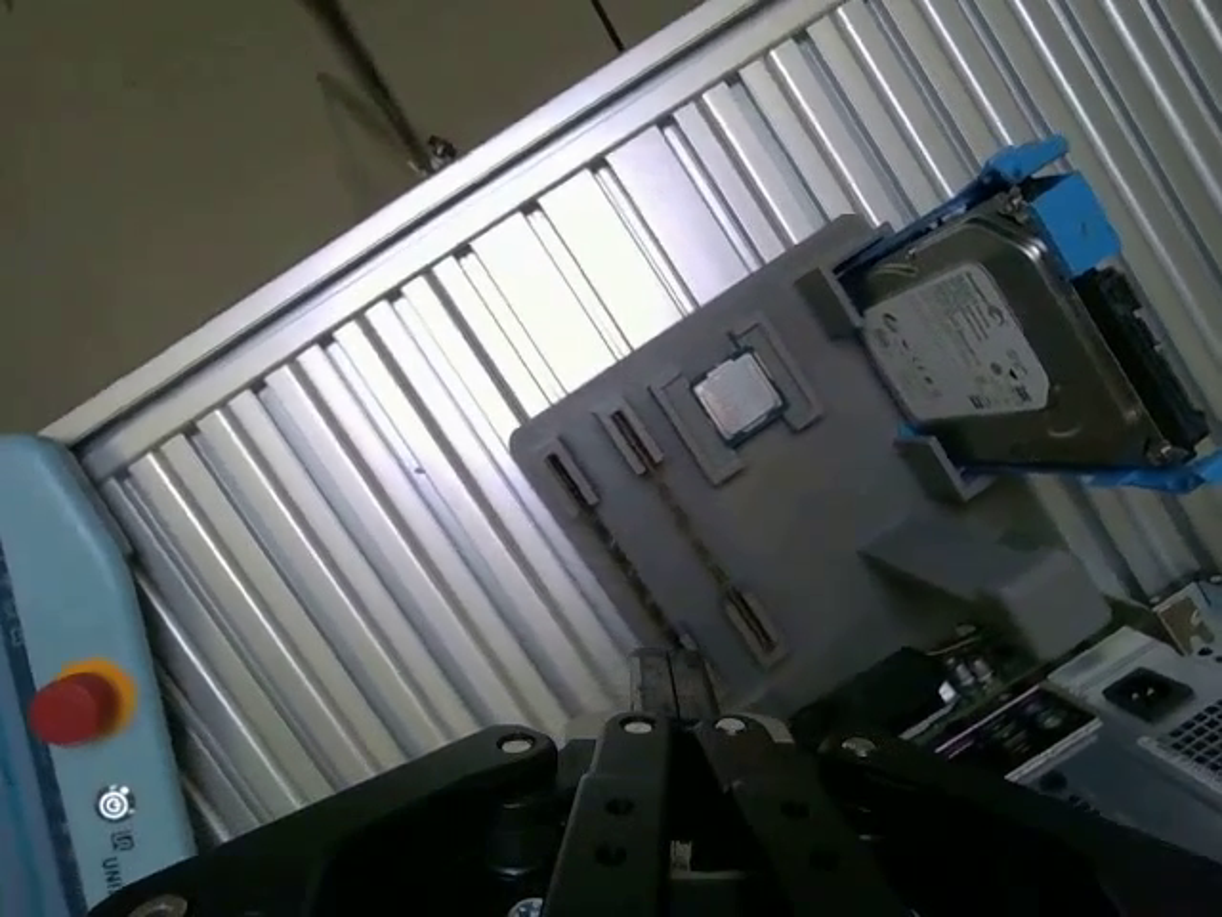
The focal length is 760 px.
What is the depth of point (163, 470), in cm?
36.7
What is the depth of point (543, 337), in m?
0.371
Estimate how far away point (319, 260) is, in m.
0.362
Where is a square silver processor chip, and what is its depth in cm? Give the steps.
Position in the image: (736, 392)
Opposite edges: (718, 365), (759, 427)
Apparent span = sqrt((759 - 718)^2 + (427 - 365)^2) = 74 px
Actual span ≈ 3.5 cm
Depth = focal length * actual span / apparent span = 760 * 3.5 / 74 = 35.9 cm
